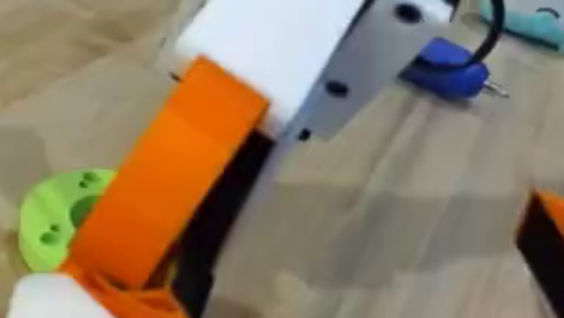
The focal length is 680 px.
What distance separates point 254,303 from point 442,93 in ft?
1.144

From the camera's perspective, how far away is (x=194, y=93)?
14.9cm

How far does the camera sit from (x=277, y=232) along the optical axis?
0.428m

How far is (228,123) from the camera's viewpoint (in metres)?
0.148

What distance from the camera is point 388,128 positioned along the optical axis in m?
0.576

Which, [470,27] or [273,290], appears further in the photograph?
[470,27]

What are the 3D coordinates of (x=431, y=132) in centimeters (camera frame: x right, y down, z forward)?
(12.4, -2.2, 59.6)

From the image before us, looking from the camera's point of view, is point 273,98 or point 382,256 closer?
point 273,98

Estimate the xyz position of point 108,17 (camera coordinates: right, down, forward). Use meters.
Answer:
(-0.151, -0.122, 0.585)

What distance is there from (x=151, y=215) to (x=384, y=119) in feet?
1.519

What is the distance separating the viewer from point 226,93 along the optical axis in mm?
150

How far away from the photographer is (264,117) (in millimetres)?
153

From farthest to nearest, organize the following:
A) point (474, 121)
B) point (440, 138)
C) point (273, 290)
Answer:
point (474, 121), point (440, 138), point (273, 290)

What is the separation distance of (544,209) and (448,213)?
1.136ft

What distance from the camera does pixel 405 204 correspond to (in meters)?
0.498

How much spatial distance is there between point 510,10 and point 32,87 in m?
0.573

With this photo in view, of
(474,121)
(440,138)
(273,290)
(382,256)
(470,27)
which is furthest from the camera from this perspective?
(470,27)

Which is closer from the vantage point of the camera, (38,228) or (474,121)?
(38,228)

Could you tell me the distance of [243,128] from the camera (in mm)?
148

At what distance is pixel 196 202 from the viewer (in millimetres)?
144

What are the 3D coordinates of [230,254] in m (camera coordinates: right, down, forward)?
(-0.030, 0.056, 0.396)

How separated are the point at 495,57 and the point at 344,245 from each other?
41.8 centimetres
